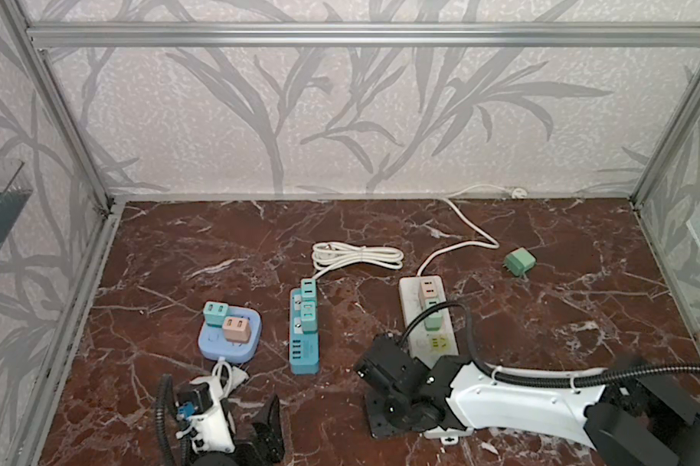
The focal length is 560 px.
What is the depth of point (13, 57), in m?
0.965
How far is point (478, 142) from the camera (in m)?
1.189
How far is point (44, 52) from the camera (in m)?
0.991
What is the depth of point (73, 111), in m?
1.093
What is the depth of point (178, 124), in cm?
114.4
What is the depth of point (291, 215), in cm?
123.1
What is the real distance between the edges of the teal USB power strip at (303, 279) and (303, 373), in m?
0.164
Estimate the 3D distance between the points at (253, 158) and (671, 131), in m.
0.857
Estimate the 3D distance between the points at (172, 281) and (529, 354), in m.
0.689
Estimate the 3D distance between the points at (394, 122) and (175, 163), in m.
0.484
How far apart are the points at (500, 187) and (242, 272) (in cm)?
60.8
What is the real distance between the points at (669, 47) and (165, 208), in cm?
104.6
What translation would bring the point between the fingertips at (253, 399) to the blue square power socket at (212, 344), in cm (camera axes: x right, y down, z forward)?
-10.6, -4.2, 20.4
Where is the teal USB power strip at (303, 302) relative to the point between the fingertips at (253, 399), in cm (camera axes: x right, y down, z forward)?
5.4, -11.6, 20.2
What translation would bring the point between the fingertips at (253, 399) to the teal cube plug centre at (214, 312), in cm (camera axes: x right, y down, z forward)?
-9.8, -10.0, 18.9
